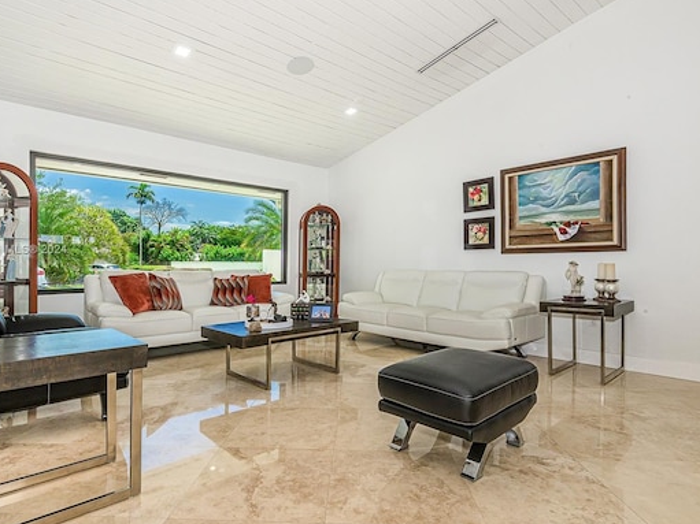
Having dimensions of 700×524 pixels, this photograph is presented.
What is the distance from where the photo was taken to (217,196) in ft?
20.3

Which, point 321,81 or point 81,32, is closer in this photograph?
point 81,32

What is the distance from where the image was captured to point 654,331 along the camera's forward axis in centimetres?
411

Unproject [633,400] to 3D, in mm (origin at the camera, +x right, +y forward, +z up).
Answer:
(2051, 3351, -1001)

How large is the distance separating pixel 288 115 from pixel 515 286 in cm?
323

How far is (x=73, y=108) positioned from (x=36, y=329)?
8.54 feet

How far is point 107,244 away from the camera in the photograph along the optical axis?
516cm

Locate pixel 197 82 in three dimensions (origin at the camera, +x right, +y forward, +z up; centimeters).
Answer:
(-151, 429, 178)

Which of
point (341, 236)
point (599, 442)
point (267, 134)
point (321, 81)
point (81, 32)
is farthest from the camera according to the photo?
point (341, 236)

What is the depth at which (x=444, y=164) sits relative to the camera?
18.7 ft

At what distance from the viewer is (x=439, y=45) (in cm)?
440

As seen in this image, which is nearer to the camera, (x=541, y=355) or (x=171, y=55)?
(x=171, y=55)

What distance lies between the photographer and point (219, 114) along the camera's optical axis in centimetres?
494

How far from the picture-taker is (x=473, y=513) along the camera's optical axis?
182cm

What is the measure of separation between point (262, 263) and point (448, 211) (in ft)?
9.33

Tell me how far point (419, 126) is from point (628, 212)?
8.91 feet

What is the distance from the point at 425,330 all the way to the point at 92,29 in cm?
403

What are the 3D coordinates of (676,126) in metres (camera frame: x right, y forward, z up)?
(2.81, 3.94, 1.17)

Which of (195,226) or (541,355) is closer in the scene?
(541,355)

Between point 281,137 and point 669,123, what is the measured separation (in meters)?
4.13

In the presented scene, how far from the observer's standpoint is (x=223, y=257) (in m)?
6.33

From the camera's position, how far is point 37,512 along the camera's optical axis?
173 cm

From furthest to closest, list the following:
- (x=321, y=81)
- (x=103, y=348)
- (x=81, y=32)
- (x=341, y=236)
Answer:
(x=341, y=236)
(x=321, y=81)
(x=81, y=32)
(x=103, y=348)
